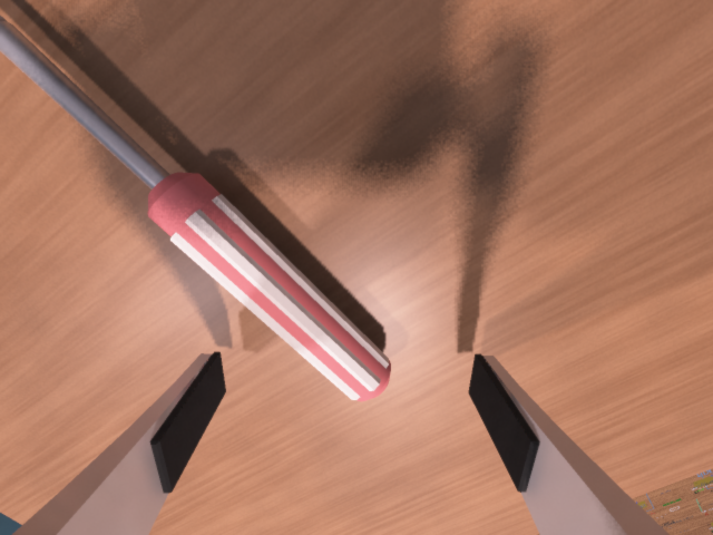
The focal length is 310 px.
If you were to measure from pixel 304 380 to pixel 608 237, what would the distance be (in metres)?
0.101

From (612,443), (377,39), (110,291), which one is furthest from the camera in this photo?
(612,443)

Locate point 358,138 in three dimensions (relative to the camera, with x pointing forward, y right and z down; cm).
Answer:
(7.7, 0.0, -3.2)

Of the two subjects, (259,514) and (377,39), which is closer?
(377,39)

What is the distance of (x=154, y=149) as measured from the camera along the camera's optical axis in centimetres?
7.8

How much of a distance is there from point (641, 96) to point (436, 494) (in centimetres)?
14.7

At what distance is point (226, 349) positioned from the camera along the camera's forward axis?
100 millimetres

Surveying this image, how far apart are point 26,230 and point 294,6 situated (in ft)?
0.303

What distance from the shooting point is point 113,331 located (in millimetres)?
97

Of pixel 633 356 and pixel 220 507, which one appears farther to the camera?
pixel 220 507

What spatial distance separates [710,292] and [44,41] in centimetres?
18.7

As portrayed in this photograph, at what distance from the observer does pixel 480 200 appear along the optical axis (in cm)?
8.2

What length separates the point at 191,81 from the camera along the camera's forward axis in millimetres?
72

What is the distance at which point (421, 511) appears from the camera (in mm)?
129

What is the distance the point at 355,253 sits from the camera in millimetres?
88

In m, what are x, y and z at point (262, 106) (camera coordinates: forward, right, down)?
(0.074, -0.023, -0.039)

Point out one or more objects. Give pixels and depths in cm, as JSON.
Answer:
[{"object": "screwdriver", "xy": [223, 241], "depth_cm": 7.0}]

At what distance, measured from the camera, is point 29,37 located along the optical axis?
0.069 metres
